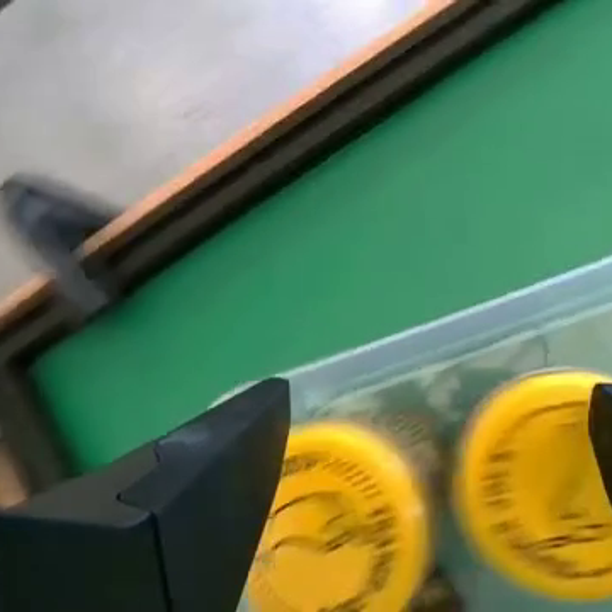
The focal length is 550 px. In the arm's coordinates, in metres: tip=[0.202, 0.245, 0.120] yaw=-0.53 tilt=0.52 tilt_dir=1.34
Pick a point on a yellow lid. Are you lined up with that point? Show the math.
Yellow lid: pixel (532, 504)
Where the gripper would land: (463, 400)
Error right in the image ≈ 0.019 m
Error up in the image ≈ -0.020 m
Image right, in the arm's axes = (cos(yaw), sin(yaw)) = (cos(-0.53), sin(-0.53)) = (0.863, -0.506)
Image up, in the arm's axes = (-sin(yaw), cos(yaw)) = (0.506, 0.863)
Move = error right × image right + error up × image up = 0.019 × (0.863, -0.506) + (-0.020) × (0.506, 0.863) = (0.006, -0.027) m
Target = tip + move = (0.202, 0.245) + (0.006, -0.027) = (0.208, 0.218) m
Length of the move = √(0.006² + (-0.027)²) = 0.028 m
Lined up (within 0.02 m)? 0.028 ≥ 0.02, so no
